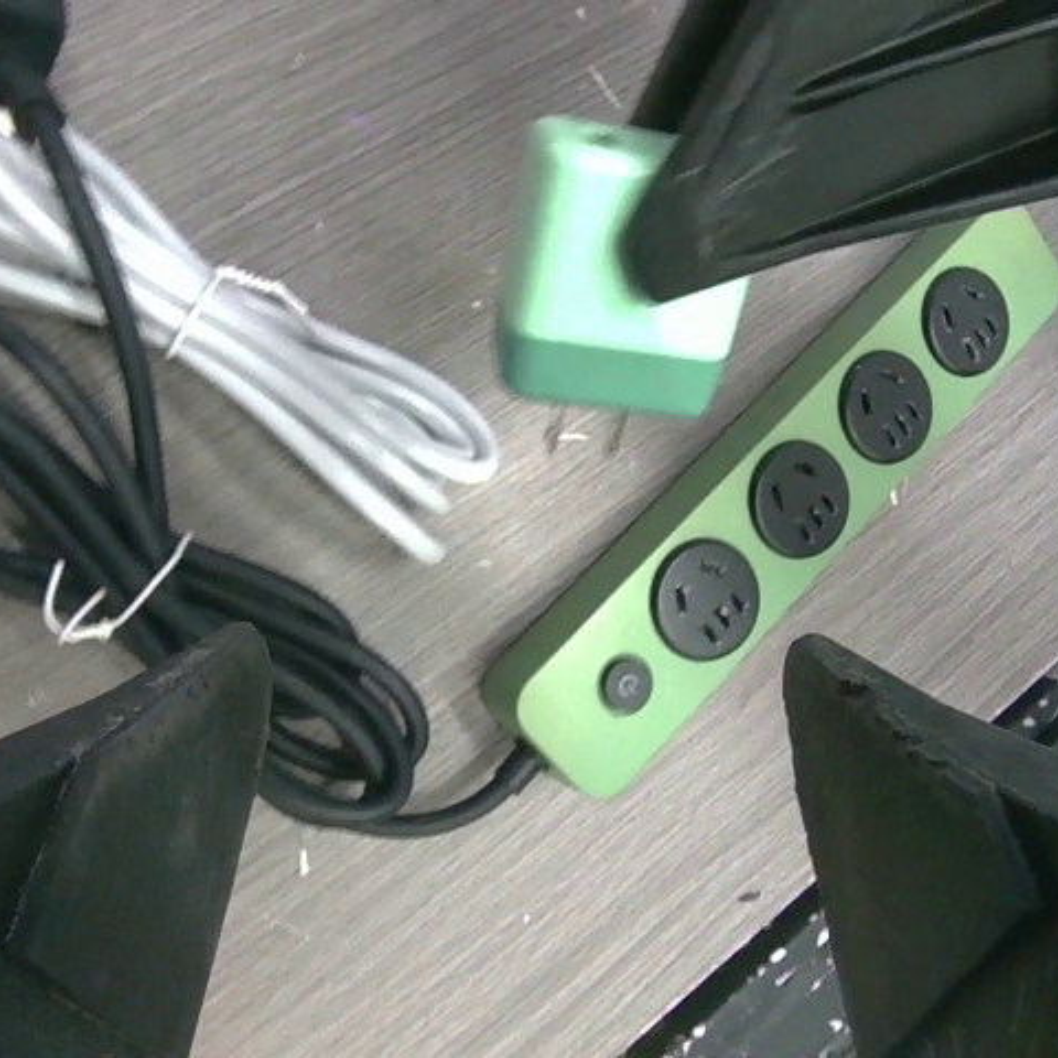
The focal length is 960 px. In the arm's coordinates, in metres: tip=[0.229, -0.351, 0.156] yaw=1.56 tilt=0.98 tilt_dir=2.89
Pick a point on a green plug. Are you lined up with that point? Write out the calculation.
Green plug: pixel (613, 351)
Spot straight below the gripper: (367, 626)
Offset right in the picture ≈ 0.018 m
Offset up in the picture ≈ 0.051 m
Picture right, in the arm's axes = (cos(yaw), sin(yaw)) = (cos(1.56), sin(1.56)) = (0.011, 1.000)
Picture up, in the arm's axes = (-sin(yaw), cos(yaw)) = (-1.000, 0.011)
Move = offset right × picture right + offset up × picture up = 0.018 × (0.011, 1.000) + 0.051 × (-1.000, 0.011) = (-0.051, 0.019) m
Goal = tip + move = (0.229, -0.351) + (-0.051, 0.019) = (0.178, -0.332) m
Distance to move = √((-0.051)² + 0.019²) = 0.054 m
Lined up (within 0.02 m)? 0.054 ≥ 0.02, so no
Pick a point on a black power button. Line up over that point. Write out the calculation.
Black power button: pixel (627, 673)
Spot straight below the gripper: (367, 626)
Offset right in the picture ≈ 0.068 m
Offset up in the picture ≈ -0.012 m
Picture right, in the arm's axes = (cos(yaw), sin(yaw)) = (cos(1.56), sin(1.56)) = (0.011, 1.000)
Picture up, in the arm's axes = (-sin(yaw), cos(yaw)) = (-1.000, 0.011)
Move = offset right × picture right + offset up × picture up = 0.068 × (0.011, 1.000) + (-0.012) × (-1.000, 0.011) = (0.013, 0.068) m
Goal = tip + move = (0.229, -0.351) + (0.013, 0.068) = (0.242, -0.283) m
Distance to move = √(0.013² + 0.068²) = 0.069 m
Already lined up (within 0.02 m)? 0.069 ≥ 0.02, so no
